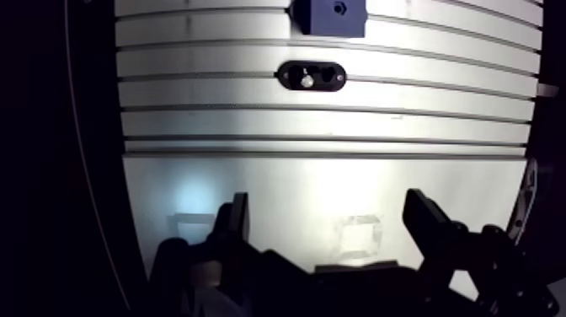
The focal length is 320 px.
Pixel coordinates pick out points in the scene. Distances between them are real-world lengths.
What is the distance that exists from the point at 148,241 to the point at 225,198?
18.0 centimetres

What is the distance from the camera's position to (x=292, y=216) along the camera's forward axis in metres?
0.556

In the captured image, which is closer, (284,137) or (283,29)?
(283,29)

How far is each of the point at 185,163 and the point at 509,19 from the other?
0.652m

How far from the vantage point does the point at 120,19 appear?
44.2cm

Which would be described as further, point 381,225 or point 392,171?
point 381,225

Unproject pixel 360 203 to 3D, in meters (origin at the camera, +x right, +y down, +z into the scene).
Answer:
(0.157, 0.074, 0.553)

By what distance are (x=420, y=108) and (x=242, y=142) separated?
0.305m

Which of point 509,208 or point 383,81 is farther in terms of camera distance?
point 509,208

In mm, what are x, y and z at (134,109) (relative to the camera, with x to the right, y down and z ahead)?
(-225, -87, 496)

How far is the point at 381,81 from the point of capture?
490mm

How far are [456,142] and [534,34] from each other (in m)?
0.293

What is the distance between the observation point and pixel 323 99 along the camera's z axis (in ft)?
1.627

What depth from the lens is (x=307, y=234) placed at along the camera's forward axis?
0.572 metres

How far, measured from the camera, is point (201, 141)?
1.692ft

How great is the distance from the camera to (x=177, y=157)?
1.679 feet

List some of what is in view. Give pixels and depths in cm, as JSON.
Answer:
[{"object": "black oval holder", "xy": [331, 75], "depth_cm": 46.9}, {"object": "blue block", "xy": [321, 18], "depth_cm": 38.6}]

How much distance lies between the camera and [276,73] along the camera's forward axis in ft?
1.589
